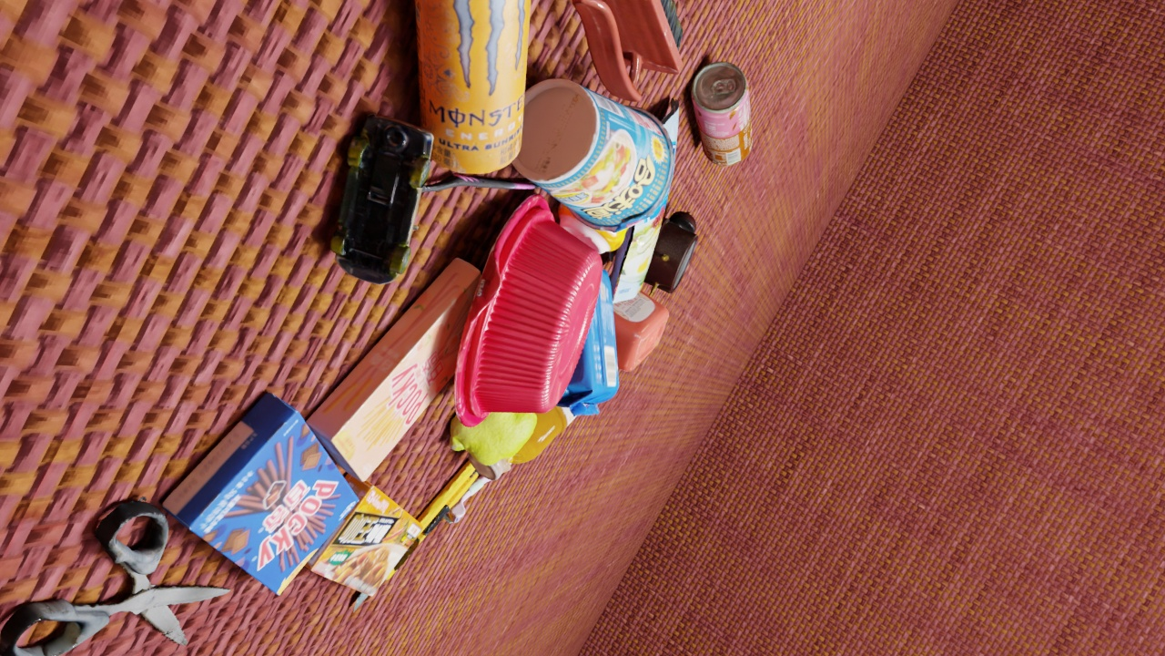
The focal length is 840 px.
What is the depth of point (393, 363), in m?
0.59
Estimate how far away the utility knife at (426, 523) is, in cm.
81.1
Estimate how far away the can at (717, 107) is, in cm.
89.9
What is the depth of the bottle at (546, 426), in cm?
84.5
